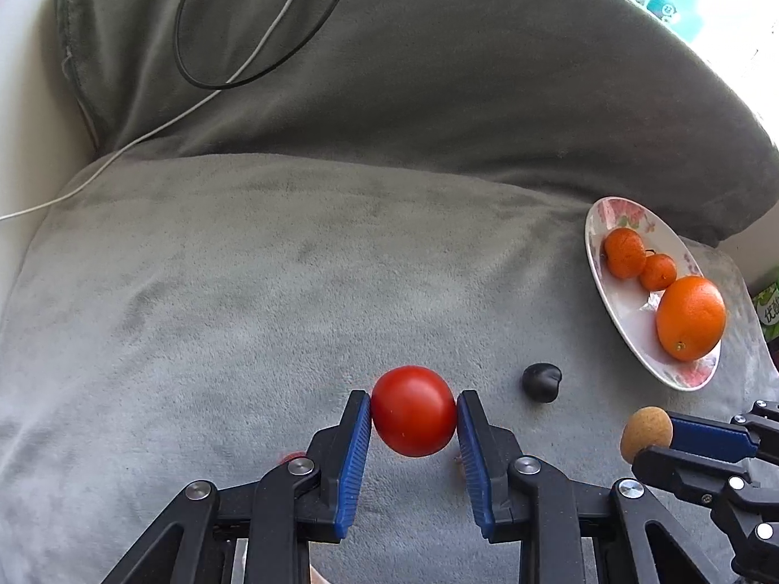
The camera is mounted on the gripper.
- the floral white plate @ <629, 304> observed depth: 0.244m
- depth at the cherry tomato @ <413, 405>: 0.109m
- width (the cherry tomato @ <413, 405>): 0.028m
